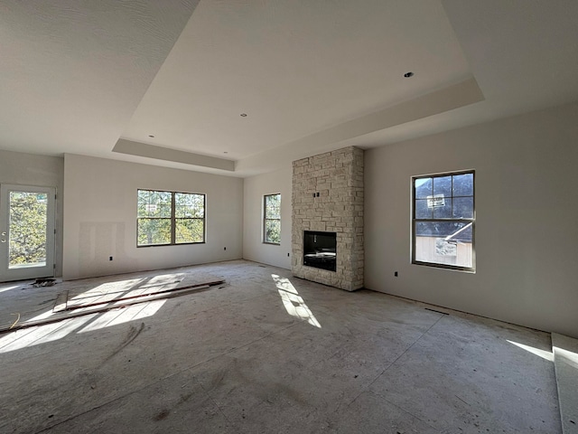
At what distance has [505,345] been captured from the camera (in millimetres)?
3020

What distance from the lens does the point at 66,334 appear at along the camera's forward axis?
10.6ft

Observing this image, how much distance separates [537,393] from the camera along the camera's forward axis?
7.26ft

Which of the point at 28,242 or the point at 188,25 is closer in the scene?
the point at 188,25

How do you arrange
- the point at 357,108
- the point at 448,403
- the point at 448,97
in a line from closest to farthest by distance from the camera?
the point at 448,403 → the point at 448,97 → the point at 357,108

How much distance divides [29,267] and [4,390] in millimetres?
5153

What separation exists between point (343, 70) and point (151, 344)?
3.97 metres

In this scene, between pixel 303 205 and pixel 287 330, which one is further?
pixel 303 205

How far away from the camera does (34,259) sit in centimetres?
597

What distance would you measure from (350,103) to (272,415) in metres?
4.01

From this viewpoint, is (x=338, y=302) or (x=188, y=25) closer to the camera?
(x=188, y=25)

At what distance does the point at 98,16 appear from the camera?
6.26 feet

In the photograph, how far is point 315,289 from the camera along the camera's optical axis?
211 inches

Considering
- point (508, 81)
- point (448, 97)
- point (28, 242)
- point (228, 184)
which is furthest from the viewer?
point (228, 184)

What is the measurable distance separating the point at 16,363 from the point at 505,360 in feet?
16.6

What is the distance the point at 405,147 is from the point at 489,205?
169 cm

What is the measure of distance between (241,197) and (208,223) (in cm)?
154

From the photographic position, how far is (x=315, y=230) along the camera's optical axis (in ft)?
19.7

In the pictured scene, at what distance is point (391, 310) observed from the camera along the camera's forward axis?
413 cm

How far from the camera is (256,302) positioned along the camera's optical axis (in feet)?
14.8

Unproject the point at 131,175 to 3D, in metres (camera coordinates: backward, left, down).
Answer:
(-6.84, 4.20, -1.10)

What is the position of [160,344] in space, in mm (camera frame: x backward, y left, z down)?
(-3002, 1506, 1495)

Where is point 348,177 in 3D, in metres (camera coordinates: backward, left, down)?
(-5.26, -1.21, -0.81)
